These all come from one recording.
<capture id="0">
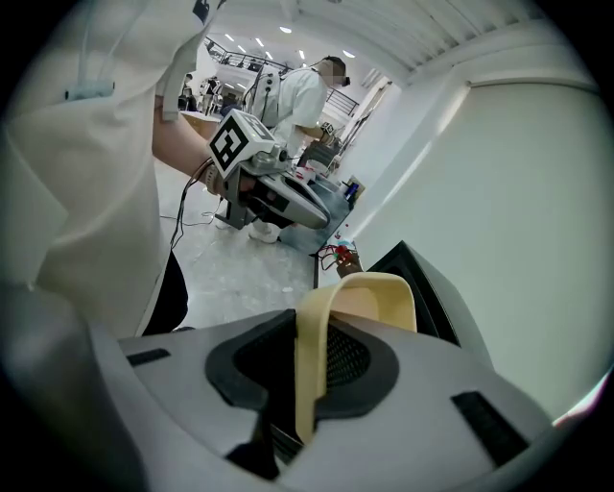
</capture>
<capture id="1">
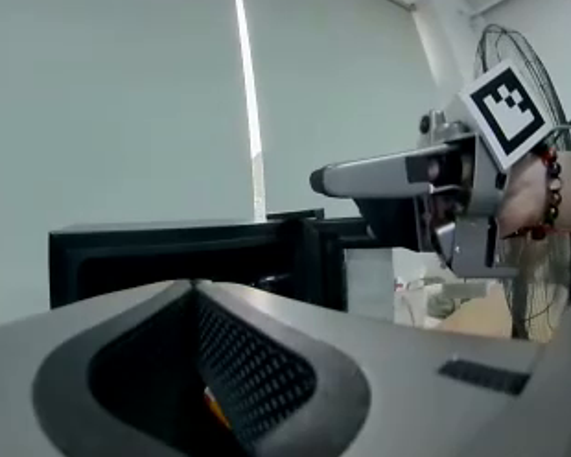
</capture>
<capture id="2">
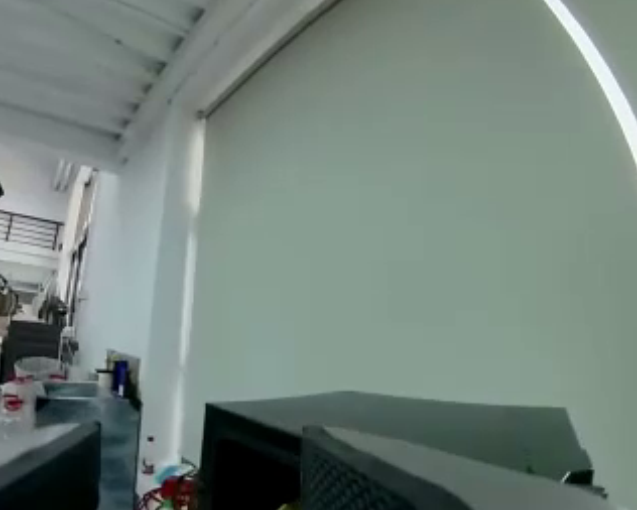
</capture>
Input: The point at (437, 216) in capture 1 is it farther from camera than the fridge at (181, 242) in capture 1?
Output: No
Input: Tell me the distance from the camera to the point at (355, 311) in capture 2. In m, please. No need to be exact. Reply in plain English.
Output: The estimated depth of the point at (355, 311) in capture 2 from the camera is 0.9 meters.
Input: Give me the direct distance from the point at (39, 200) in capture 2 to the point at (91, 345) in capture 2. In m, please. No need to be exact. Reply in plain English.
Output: The distance from the point at (39, 200) in capture 2 to the point at (91, 345) in capture 2 is 5.0 meters.
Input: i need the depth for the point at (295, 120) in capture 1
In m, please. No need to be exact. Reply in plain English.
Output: The range from the camera to the point at (295, 120) in capture 1 is 1.2 meters.
